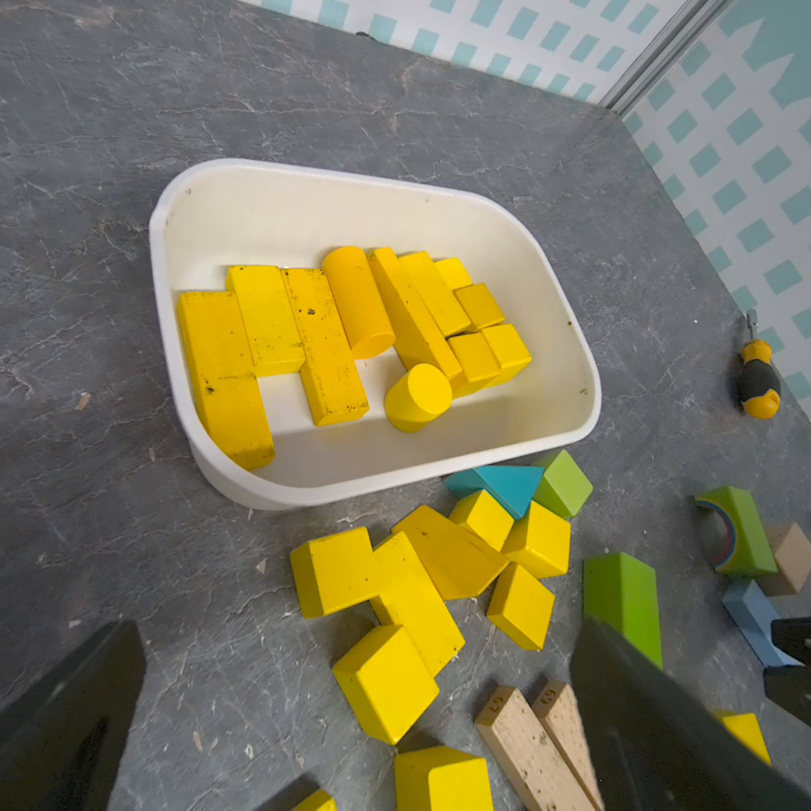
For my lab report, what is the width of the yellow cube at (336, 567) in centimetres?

roughly 3.9 centimeters

